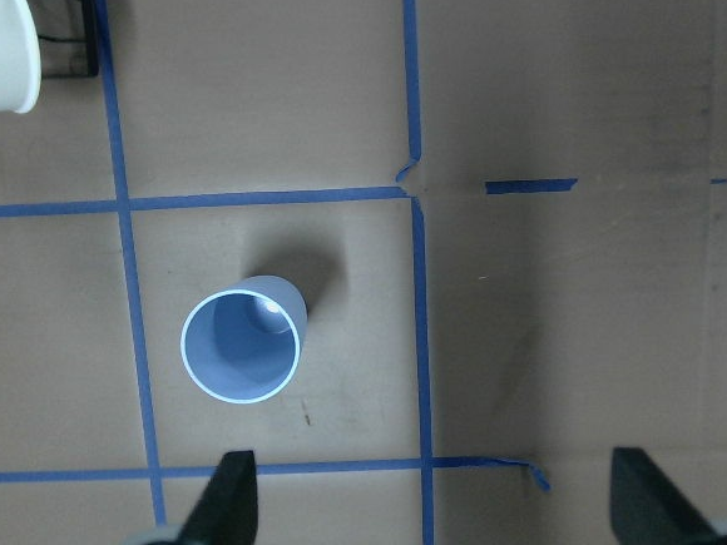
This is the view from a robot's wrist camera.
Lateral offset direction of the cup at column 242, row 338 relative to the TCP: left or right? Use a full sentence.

In this image, the cup at column 242, row 338 sits on the gripper's left.

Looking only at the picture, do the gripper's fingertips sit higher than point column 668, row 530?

Yes.

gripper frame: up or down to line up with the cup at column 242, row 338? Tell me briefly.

Move the gripper down.

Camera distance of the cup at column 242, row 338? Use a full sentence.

From the viewpoint of this photo, the cup at column 242, row 338 is 470 mm away.

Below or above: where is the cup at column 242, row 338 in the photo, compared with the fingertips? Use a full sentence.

In the photo, the cup at column 242, row 338 is above the fingertips.

